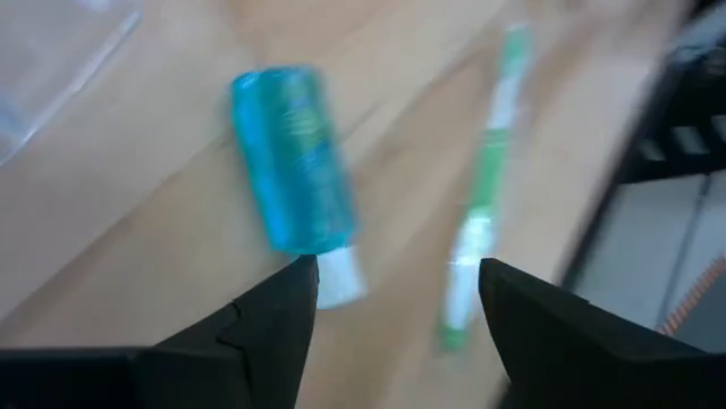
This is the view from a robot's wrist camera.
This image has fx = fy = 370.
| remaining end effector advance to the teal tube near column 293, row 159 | 1.3 in |
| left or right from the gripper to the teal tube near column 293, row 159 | left |
